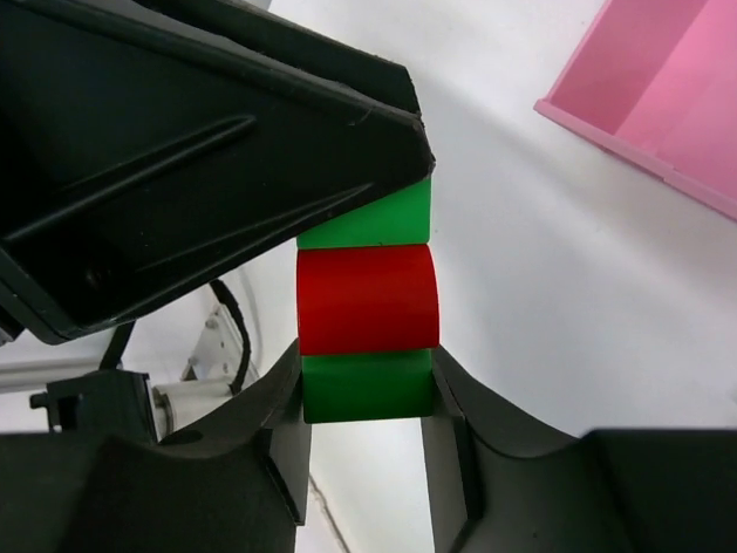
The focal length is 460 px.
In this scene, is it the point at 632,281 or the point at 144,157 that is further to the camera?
the point at 632,281

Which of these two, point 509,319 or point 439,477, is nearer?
point 439,477

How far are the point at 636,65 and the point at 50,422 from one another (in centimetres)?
42.2

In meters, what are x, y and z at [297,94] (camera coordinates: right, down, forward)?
(-0.013, -0.033, 0.084)

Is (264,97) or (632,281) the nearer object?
(264,97)

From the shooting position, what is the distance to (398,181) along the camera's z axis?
0.315ft

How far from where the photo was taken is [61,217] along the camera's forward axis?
86 mm

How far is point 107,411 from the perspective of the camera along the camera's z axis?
35.0 cm

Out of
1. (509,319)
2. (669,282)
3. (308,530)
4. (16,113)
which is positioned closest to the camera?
(16,113)

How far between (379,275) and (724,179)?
17.8 centimetres

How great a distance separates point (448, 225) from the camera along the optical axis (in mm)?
298

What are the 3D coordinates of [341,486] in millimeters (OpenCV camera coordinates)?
(-21, 167, 362)

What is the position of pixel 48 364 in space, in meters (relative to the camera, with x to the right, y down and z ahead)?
(-0.445, 0.123, 0.641)

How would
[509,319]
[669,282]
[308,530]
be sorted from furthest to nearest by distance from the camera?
[308,530], [509,319], [669,282]

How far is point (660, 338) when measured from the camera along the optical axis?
0.21 metres

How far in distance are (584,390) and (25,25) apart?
25.1 cm

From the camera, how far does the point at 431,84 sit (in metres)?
0.31

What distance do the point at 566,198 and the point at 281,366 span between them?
19.2 centimetres

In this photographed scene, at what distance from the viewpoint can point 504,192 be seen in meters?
0.27

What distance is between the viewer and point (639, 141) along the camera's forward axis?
21.7 cm

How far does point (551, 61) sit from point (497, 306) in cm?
14.0

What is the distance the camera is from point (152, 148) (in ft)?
0.29

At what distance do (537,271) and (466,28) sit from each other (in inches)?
6.38
